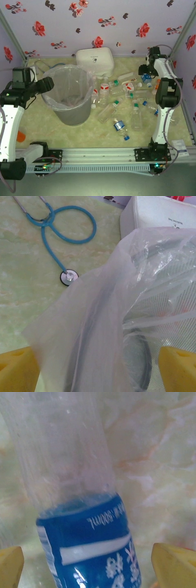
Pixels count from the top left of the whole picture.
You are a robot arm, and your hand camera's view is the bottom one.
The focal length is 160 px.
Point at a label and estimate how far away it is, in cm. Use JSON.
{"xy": [87, 534], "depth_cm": 8.8}
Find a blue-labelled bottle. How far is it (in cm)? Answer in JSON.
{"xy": [69, 470], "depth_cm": 14.7}
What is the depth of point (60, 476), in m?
0.148
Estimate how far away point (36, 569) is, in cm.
15.6
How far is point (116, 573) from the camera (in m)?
0.093
